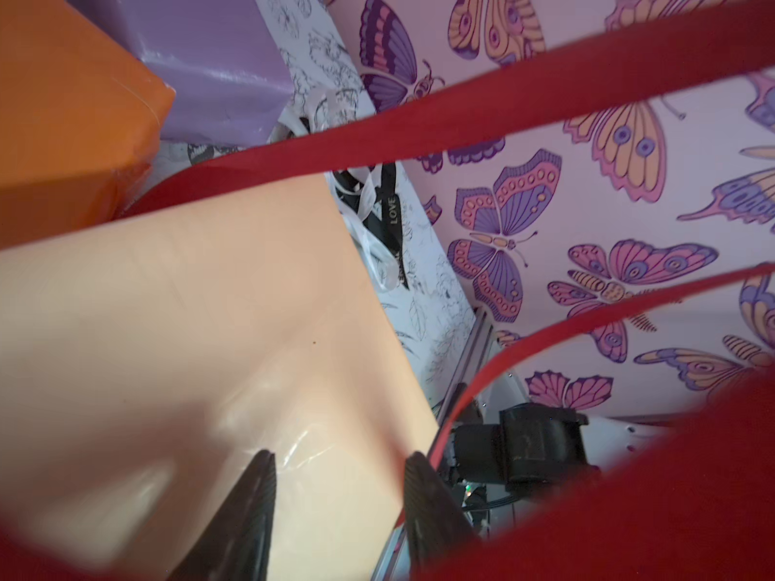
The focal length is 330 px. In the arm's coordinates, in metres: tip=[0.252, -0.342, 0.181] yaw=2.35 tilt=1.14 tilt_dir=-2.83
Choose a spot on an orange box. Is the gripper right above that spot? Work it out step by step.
Orange box: at (30, 112)
Going straight down, the gripper lands at: (278, 468)
Error right in the image ≈ -0.109 m
Error up in the image ≈ 0.132 m
Image right, in the arm's axes = (cos(yaw), sin(yaw)) = (cos(2.35), sin(2.35)) = (-0.703, 0.711)
Image up, in the arm's axes = (-sin(yaw), cos(yaw)) = (-0.711, -0.703)
Move = error right × image right + error up × image up = -0.109 × (-0.703, 0.711) + 0.132 × (-0.711, -0.703) = (-0.017, -0.170) m
Goal = tip + move = (0.252, -0.342) + (-0.017, -0.170) = (0.235, -0.512) m
Length of the move = √((-0.017)² + (-0.170)²) = 0.171 m
Lined up (within 0.02 m)? 0.171 ≥ 0.02, so no
